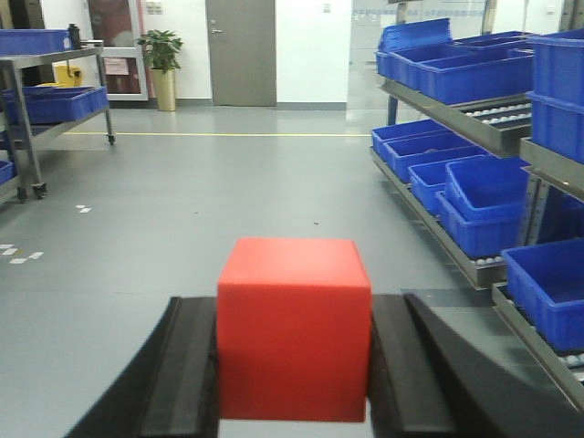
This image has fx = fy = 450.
Of the blue bin at 544,273 and the red block at 295,297, the camera is closer to the red block.
A gripper closing on the red block at 295,297 needs an opening of about 3.3 centimeters.
As the crow flies, the red block at 295,297 to the blue bin at 544,273 is 170.1 centimeters.
